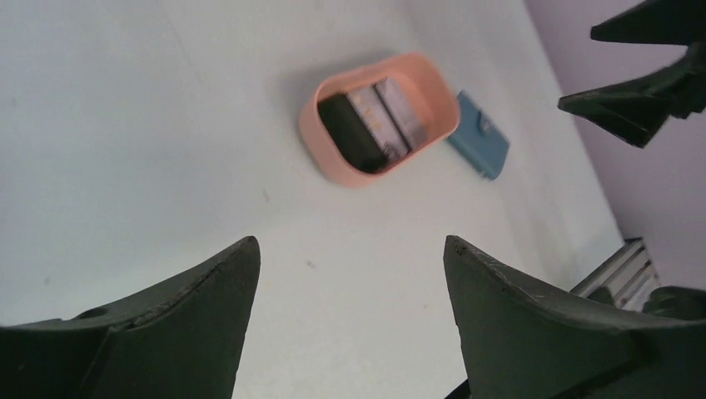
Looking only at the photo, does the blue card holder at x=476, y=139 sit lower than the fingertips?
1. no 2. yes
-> 1
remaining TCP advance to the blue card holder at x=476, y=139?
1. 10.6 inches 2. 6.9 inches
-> 1
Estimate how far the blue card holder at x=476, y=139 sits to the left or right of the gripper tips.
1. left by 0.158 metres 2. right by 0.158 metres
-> 2
